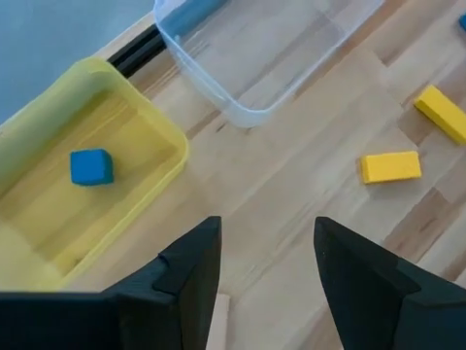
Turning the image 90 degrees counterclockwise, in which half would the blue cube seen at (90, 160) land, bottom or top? Bottom.
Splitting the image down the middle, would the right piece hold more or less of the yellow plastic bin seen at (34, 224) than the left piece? Less.
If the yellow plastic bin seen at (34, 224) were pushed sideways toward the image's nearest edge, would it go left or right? Left.
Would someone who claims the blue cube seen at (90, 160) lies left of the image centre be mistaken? No.
